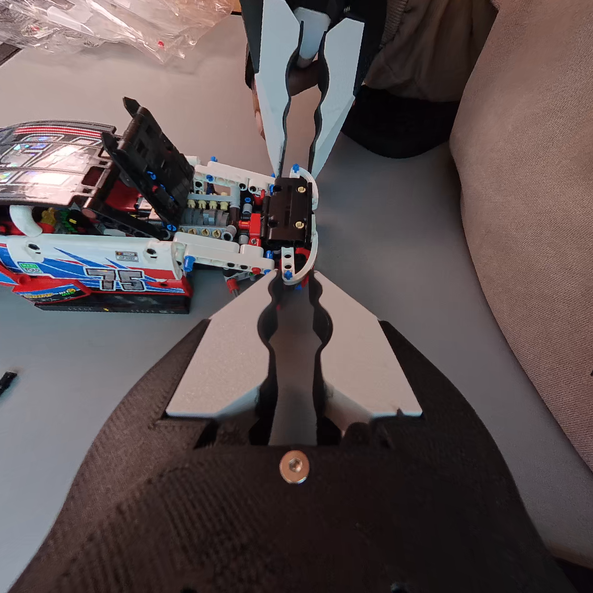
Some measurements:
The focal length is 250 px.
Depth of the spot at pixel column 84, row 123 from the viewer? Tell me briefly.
16 cm or so.
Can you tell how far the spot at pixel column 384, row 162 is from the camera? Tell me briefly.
It's 28 cm away.
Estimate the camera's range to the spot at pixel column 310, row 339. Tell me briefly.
Looks like 17 cm.
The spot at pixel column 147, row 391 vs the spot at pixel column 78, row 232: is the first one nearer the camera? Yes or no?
Yes
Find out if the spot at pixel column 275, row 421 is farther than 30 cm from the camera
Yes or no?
No
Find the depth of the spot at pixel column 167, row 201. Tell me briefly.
Estimated at 15 cm.
